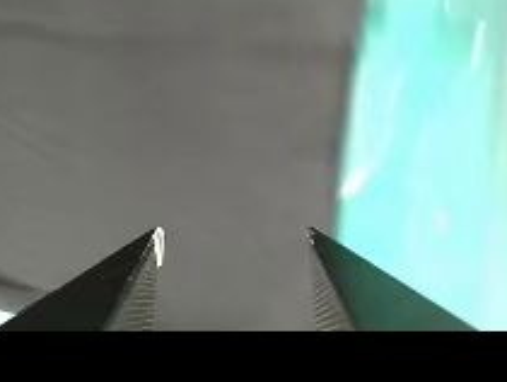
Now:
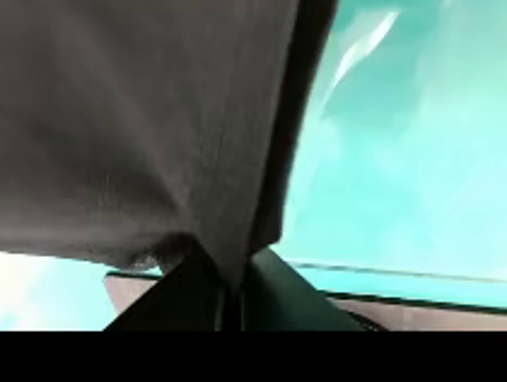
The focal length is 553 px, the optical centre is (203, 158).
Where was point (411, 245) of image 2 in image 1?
out of view
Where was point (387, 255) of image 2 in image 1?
out of view
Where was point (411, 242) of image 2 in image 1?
out of view
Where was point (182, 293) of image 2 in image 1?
on the gripper
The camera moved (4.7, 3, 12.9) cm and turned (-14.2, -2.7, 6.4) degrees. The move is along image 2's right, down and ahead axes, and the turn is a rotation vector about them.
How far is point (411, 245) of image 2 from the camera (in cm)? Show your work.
In image 1: out of view, so can't triangulate
Depth ≈ 25.5 cm
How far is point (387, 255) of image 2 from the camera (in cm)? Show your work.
In image 1: out of view, so can't triangulate
Depth ≈ 26.3 cm
